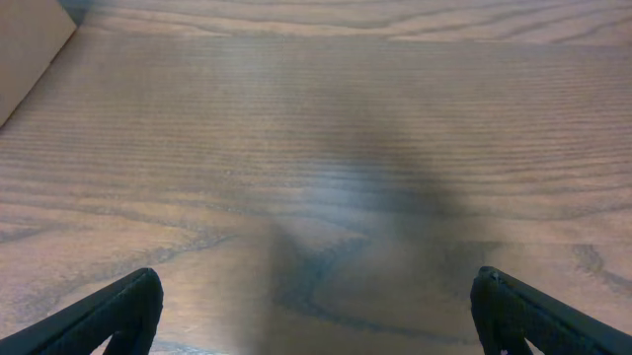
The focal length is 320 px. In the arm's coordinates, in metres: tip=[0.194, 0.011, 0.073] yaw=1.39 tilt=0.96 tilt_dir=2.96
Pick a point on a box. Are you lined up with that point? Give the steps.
Box: pixel (36, 23)
Going straight down, the gripper lands at: (312, 324)
Error right in the image ≈ -0.223 m
Error up in the image ≈ 0.215 m
Image right, in the arm's axes = (cos(yaw), sin(yaw)) = (cos(1.39), sin(1.39)) = (0.180, 0.984)
Image up, in the arm's axes = (-sin(yaw), cos(yaw)) = (-0.984, 0.180)
Move = error right × image right + error up × image up = -0.223 × (0.180, 0.984) + 0.215 × (-0.984, 0.180) = (-0.252, -0.181) m
Goal = tip + move = (0.194, 0.011) + (-0.252, -0.181) = (-0.058, -0.170) m
Distance to move = √((-0.252)² + (-0.181)²) = 0.310 m
Lined up (within 0.02 m)? 0.310 ≥ 0.02, so no
